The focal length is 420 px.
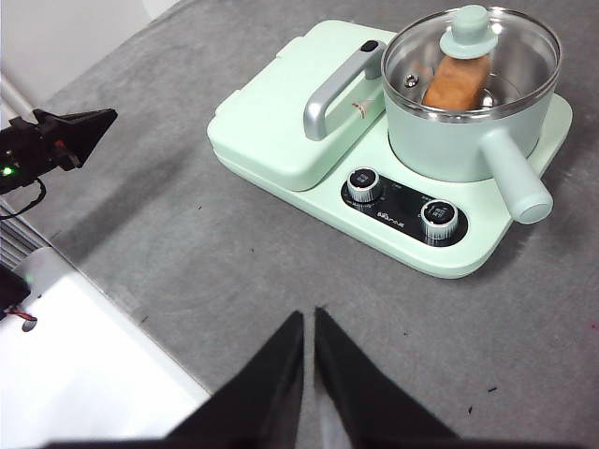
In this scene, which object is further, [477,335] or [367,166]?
[367,166]

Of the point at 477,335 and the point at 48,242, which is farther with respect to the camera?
the point at 48,242

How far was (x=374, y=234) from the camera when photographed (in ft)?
1.353

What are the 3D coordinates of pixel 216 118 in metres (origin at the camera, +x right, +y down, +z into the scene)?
(-0.112, -0.130, 0.522)

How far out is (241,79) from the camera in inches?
27.57

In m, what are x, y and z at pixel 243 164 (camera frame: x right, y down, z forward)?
(-0.074, -0.069, 0.495)

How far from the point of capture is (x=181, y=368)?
1.425ft

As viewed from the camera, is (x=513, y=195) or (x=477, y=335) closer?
(x=513, y=195)

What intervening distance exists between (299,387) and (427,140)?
0.328m

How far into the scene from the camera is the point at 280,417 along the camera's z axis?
81 millimetres

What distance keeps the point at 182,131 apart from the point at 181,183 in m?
0.111

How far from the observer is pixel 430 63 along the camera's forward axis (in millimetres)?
414

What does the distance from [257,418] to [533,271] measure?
1.336 ft

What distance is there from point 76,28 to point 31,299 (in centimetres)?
105.9

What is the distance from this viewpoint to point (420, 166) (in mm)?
427

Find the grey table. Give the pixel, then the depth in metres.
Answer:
(234, 271), 0.487 metres

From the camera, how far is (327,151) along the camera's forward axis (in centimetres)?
45.1

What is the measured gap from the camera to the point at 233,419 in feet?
0.232
